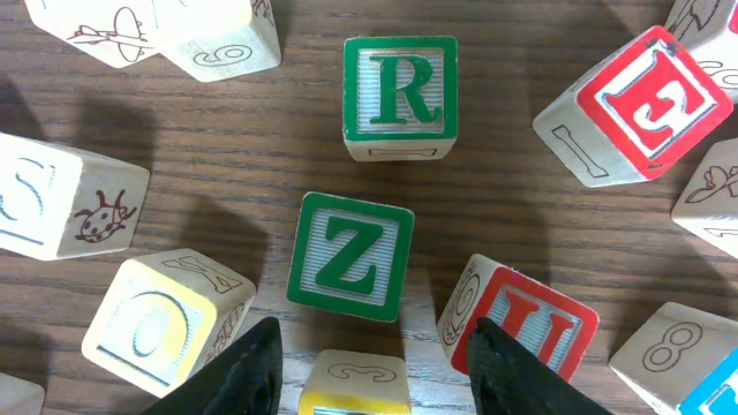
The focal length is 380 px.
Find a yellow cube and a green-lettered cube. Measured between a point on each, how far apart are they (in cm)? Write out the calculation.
Yellow cube: at (178, 299), depth: about 9.8 cm
Green-lettered cube: at (354, 232), depth: about 9.6 cm
Difference across the image: about 5.0 cm
Depth difference = 9.8 - 9.6 = 0.2 cm
Total distance = sqrt(difference across the image^2 + depth difference^2) = sqrt(5.0^2 + 0.2^2) = 5.0 cm
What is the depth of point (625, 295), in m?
0.123
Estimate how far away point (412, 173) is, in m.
0.127
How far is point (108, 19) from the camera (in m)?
0.106
